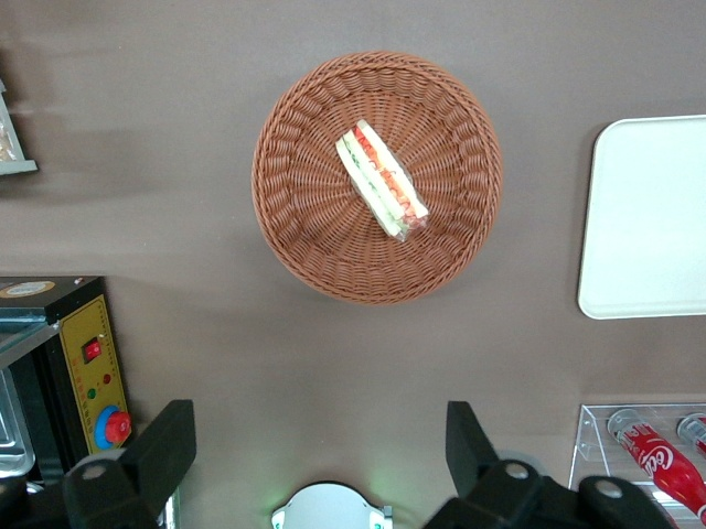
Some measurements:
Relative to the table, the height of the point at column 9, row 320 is 126 mm.
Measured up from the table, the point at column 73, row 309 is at 80 mm.
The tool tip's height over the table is 421 mm.
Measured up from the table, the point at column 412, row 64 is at 56 mm.
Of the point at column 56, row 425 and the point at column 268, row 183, the point at column 56, row 425 is higher.
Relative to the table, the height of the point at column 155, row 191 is 0 mm.
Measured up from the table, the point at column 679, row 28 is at 0 mm.
